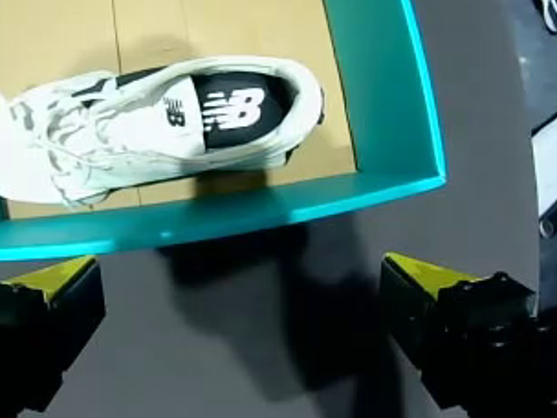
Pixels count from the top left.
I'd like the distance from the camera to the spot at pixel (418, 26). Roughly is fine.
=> 39 centimetres
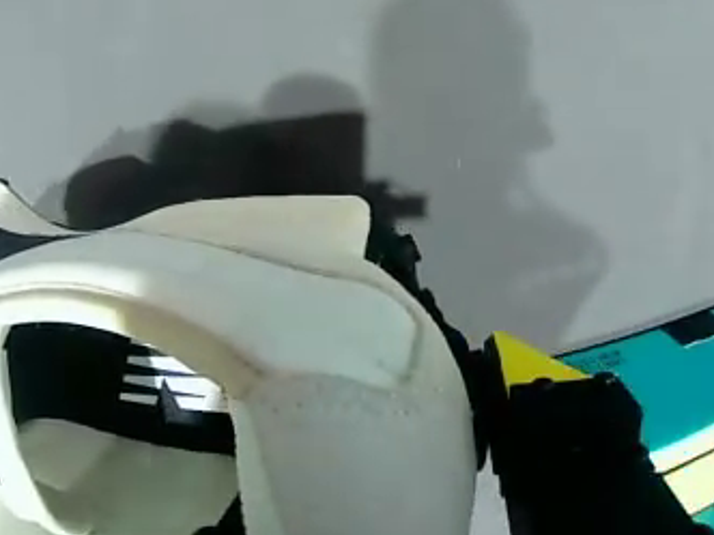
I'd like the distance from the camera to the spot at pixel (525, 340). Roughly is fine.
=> 35 centimetres
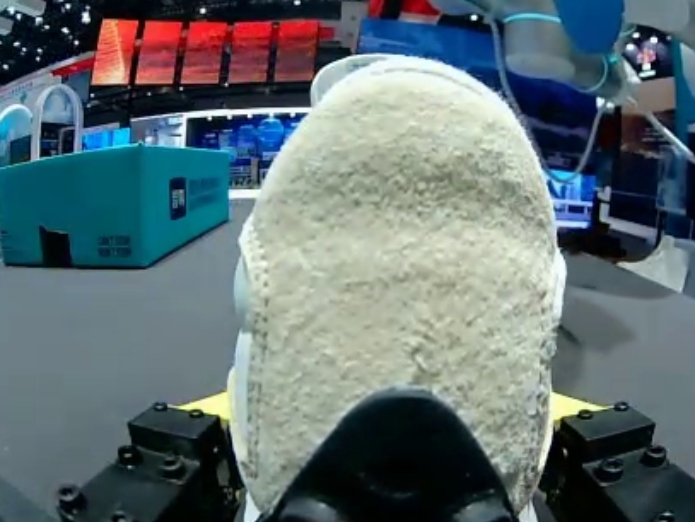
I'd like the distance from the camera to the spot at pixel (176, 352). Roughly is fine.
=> 20 centimetres
